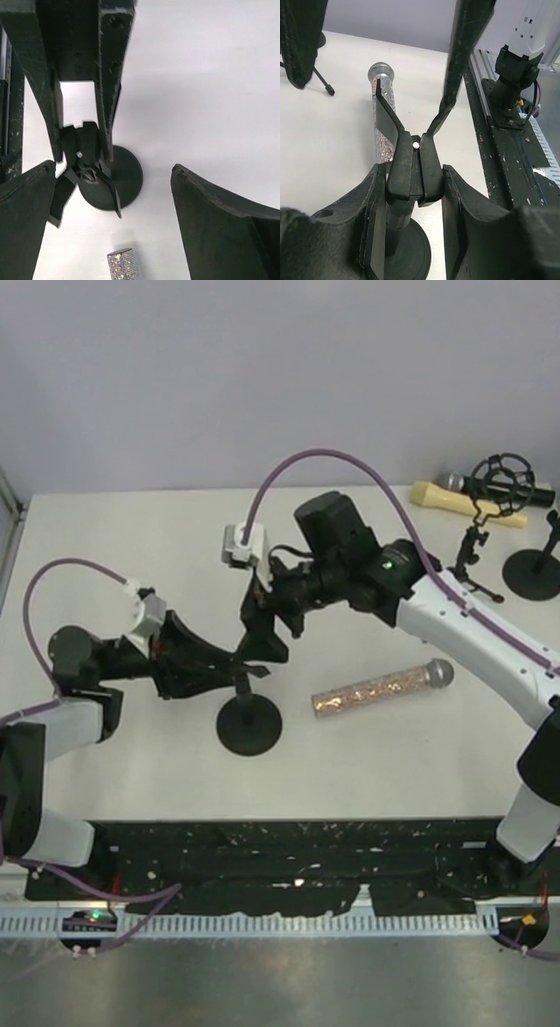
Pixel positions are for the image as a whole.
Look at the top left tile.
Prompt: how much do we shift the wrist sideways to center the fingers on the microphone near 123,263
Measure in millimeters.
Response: Right 12mm.

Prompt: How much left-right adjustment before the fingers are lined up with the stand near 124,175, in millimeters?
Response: Right 16mm.

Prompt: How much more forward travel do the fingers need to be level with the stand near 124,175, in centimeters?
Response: 11.3cm.

